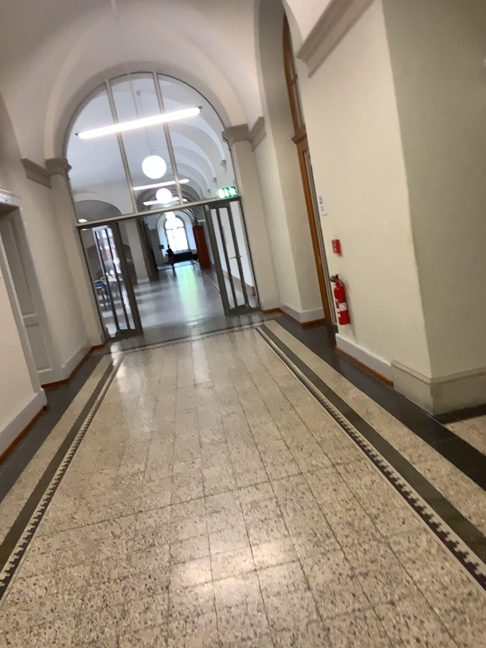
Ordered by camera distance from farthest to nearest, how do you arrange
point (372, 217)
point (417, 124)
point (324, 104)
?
point (324, 104), point (372, 217), point (417, 124)

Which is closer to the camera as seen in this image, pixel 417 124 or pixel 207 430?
pixel 417 124

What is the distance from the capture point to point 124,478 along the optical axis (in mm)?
3691

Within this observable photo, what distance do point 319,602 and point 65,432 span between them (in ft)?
10.9

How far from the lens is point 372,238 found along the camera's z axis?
4332 mm

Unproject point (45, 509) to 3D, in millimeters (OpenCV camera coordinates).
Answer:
(-1278, 1203, 3471)

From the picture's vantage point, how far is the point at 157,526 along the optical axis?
117 inches

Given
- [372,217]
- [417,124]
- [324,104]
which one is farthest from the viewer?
[324,104]

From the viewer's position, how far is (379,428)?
12.2 ft

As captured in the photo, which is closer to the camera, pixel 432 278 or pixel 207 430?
pixel 432 278

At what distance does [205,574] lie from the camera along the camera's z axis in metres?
2.47

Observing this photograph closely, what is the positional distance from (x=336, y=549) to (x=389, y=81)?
281 cm

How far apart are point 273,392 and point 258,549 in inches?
96.1

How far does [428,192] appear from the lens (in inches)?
141

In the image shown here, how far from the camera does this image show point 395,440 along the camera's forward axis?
347 cm

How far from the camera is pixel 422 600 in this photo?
2.07 metres

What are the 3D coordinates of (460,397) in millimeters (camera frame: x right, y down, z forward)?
(1509, 524, 3752)

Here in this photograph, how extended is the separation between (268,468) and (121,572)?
1.14 metres

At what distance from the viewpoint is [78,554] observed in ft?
9.34

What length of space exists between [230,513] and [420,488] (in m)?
1.02

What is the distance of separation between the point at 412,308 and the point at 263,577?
217 cm

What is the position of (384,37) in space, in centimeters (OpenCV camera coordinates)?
(89, -179, 340)
